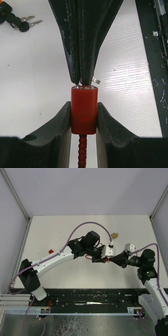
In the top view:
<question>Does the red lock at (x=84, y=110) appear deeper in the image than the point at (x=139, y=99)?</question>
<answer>No</answer>
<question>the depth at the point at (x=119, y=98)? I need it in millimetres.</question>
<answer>Maybe 340 millimetres.</answer>
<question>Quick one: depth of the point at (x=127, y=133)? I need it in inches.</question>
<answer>The point at (x=127, y=133) sits about 3.2 inches away.</answer>
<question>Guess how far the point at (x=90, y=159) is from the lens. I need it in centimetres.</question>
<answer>I'd estimate 34.2 centimetres.</answer>
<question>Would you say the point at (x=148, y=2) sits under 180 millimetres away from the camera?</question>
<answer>No</answer>
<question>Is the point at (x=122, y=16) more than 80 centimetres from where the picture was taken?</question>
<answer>No</answer>
